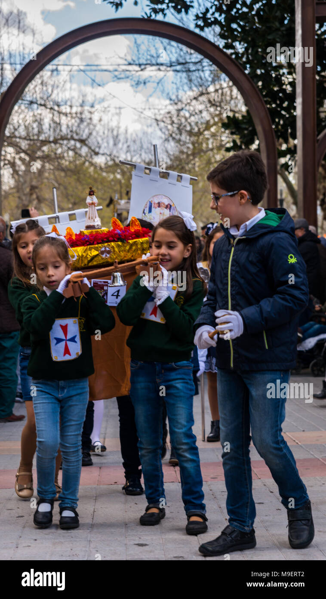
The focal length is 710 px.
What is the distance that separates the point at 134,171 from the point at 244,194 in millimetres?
1680

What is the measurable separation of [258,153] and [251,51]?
426 inches

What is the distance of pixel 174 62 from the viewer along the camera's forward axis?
62.8ft

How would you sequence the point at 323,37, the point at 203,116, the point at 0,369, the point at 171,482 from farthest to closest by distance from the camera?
the point at 203,116 → the point at 323,37 → the point at 0,369 → the point at 171,482

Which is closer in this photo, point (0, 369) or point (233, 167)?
point (233, 167)

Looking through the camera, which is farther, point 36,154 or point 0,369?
point 36,154

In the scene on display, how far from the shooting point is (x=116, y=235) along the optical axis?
4.24 meters

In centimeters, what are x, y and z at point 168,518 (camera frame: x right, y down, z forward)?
(3, 124, 400)

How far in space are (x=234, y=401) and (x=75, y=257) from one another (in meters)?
1.35

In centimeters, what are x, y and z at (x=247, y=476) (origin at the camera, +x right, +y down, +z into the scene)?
(42, 87, 346)

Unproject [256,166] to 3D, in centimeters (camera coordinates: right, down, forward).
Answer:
(45, -64, 339)

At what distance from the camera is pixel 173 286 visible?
386 centimetres

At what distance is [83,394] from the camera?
155 inches

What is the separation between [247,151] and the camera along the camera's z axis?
11.6 feet

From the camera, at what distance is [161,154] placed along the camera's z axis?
98.1ft

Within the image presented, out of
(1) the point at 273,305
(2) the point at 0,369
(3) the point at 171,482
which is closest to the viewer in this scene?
(1) the point at 273,305

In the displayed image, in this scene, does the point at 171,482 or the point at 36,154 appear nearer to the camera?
the point at 171,482

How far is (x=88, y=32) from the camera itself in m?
10.5

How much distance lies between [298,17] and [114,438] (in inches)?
282

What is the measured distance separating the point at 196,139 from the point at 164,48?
4.94m

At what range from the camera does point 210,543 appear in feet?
11.0

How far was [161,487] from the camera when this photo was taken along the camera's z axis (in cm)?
397

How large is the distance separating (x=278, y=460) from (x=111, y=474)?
78.6 inches
